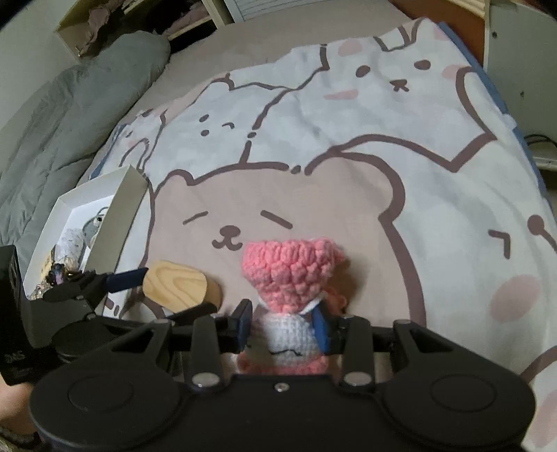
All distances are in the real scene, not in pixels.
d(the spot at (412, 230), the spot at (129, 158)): 0.53 m.
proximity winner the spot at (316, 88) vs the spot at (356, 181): The spot at (356, 181).
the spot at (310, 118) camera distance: 0.30 m.
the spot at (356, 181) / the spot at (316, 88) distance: 0.19 m.
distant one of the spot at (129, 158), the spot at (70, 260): The spot at (129, 158).
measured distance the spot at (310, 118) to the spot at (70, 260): 0.42 m.
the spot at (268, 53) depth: 0.47 m.
